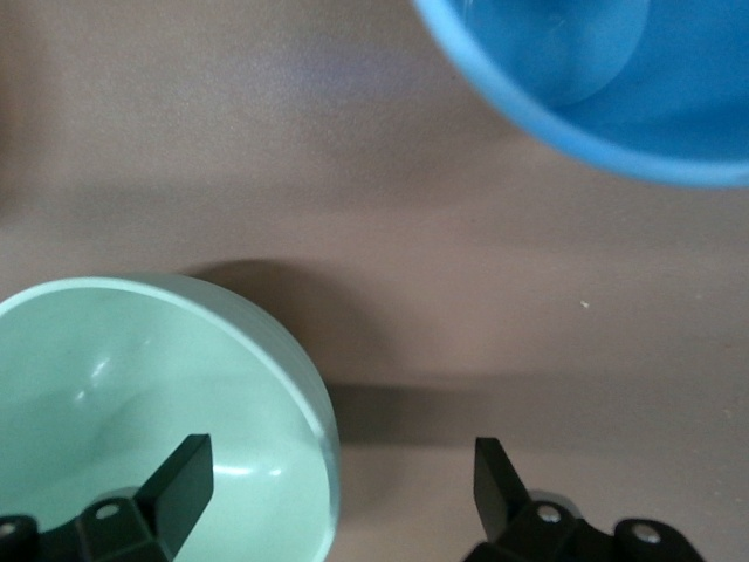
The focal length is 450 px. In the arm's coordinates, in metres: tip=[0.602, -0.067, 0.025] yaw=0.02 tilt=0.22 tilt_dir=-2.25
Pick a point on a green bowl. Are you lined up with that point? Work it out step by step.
Green bowl: pixel (142, 399)
Going straight down, the gripper lands at: (347, 447)
Offset right in the picture ~ -0.096 m
Offset up in the picture ~ 0.000 m
Picture right, in the arm's axes = (cos(yaw), sin(yaw)) = (cos(0.02), sin(0.02)) = (1.000, 0.020)
Picture up, in the arm's axes = (-sin(yaw), cos(yaw)) = (-0.020, 1.000)
Move = offset right * picture right + offset up * picture up = -0.096 * (1.000, 0.020) + 0.000 * (-0.020, 1.000) = (-0.096, -0.002) m
Target = tip + move = (0.602, -0.067) + (-0.096, -0.002) = (0.506, -0.069) m
Distance to move = sqrt((-0.096)**2 + (-0.002)**2) = 0.096 m
Lined up (within 0.02 m)? 0.096 >= 0.02, so no
